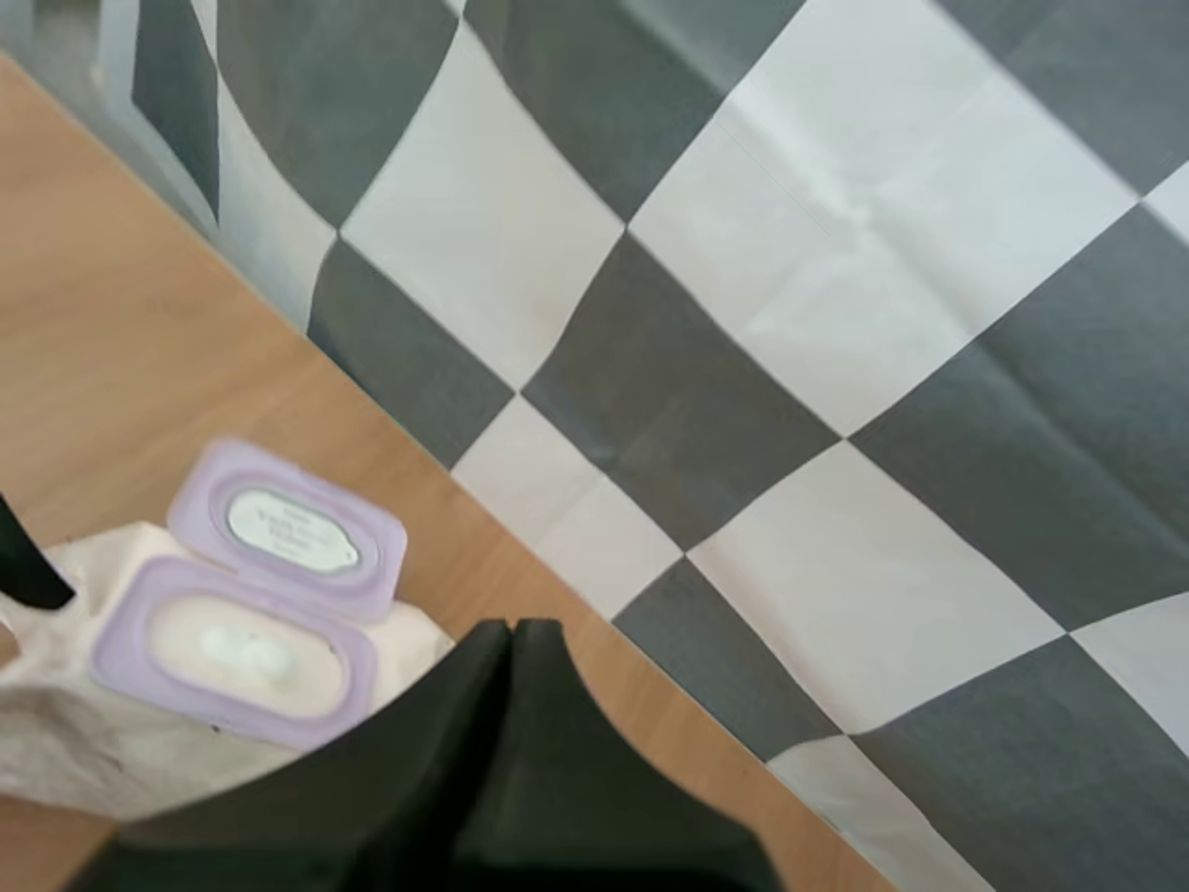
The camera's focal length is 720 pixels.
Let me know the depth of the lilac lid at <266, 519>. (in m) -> Roughly 0.353 m.
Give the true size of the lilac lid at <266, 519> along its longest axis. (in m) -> Estimated 0.110 m.
